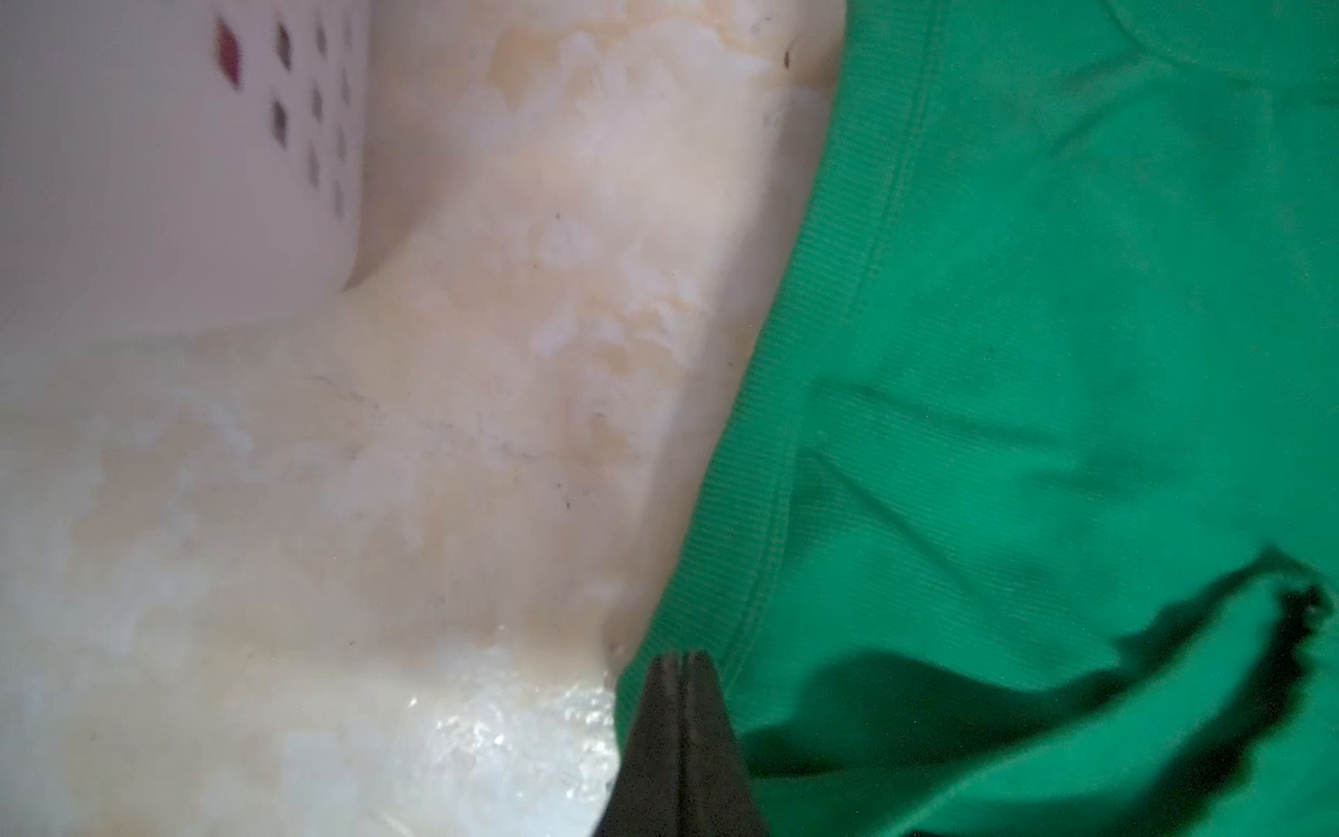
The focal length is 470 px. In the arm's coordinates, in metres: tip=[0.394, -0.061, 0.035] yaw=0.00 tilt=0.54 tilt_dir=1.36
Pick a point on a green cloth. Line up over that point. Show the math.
Green cloth: pixel (997, 605)
Spot straight below the gripper: (662, 643)
Error right in the picture ≈ 0.084 m
Error up in the picture ≈ 0.007 m
Picture right, in the arm's axes = (cos(yaw), sin(yaw)) = (cos(0.00), sin(0.00)) = (1.000, 0.000)
Picture up, in the arm's axes = (-sin(yaw), cos(yaw)) = (0.000, 1.000)
Move = error right * picture right + error up * picture up = 0.084 * (1.000, 0.000) + 0.007 * (0.000, 1.000) = (0.084, 0.007) m
New position = tip + move = (0.394, -0.061) + (0.084, 0.007) = (0.478, -0.054) m
Distance to move = sqrt(0.084^2 + 0.007^2) = 0.084 m
Lined up before the move (within 0.02 m)? 0.084 >= 0.02, so no
